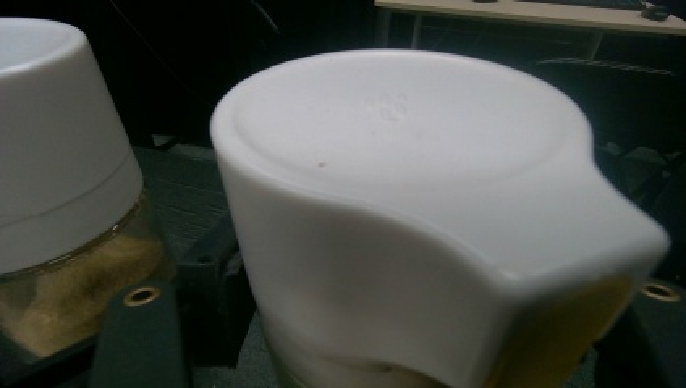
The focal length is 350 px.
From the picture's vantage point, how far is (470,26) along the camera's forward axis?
5.982 feet

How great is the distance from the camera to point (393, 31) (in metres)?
2.091

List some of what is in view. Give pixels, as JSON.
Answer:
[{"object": "white lid", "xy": [421, 162]}]

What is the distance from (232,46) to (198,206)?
148.8 cm

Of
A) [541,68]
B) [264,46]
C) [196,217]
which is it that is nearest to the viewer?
[196,217]

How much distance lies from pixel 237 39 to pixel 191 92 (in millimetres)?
332

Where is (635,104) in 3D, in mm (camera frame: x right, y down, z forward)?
(669, -205, 798)

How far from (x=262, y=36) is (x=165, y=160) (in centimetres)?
151.8

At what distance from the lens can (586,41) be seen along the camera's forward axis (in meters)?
1.572

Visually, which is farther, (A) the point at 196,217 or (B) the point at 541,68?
(B) the point at 541,68

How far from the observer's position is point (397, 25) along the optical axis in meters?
2.062

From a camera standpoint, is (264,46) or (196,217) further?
(264,46)

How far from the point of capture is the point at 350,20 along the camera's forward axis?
2140mm

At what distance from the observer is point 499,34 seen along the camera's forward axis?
175.8 cm

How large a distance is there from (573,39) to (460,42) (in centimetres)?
52.6

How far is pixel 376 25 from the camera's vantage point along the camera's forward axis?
2122 millimetres

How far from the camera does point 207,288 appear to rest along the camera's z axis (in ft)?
0.257

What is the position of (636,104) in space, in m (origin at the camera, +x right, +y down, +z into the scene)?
(0.673, -0.205, 0.798)
